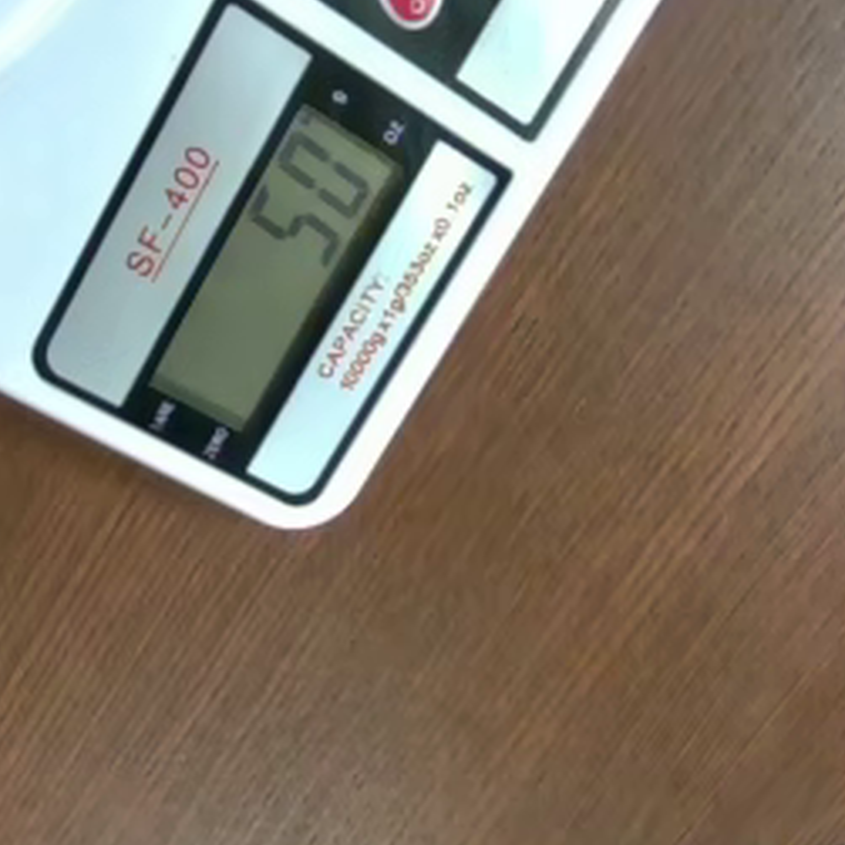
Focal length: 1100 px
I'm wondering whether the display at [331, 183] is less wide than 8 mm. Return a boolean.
false

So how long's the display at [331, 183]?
About 52 mm, I think.

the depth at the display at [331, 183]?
179 mm from the camera.

